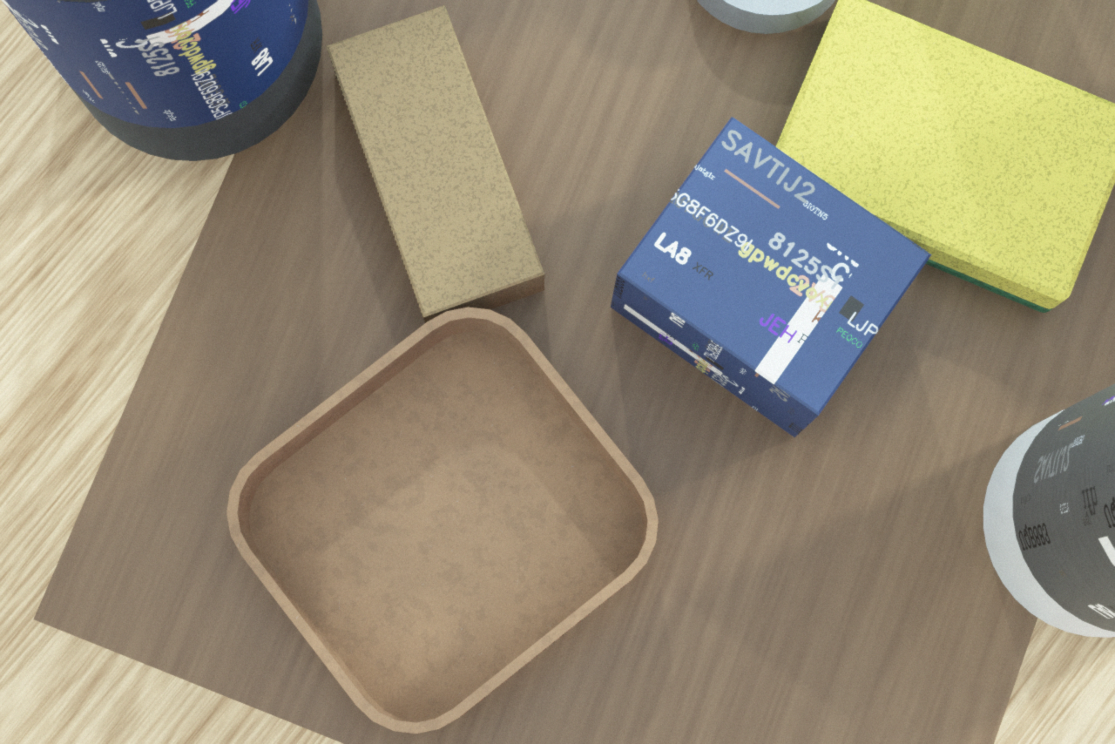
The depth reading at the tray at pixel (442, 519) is 629 mm.
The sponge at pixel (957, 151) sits 629 mm from the camera.
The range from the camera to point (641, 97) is 656 mm.
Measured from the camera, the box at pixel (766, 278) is 589 mm away.
